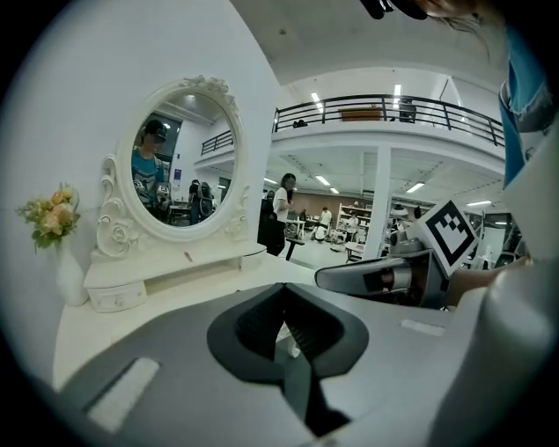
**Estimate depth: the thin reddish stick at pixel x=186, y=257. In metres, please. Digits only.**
0.44

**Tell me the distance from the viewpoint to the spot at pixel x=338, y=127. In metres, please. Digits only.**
2.04

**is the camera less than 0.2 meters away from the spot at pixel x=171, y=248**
No

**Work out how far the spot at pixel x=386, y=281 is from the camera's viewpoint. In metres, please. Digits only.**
0.10

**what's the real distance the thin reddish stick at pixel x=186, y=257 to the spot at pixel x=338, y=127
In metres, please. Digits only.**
2.90

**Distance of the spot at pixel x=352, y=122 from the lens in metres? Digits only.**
1.85

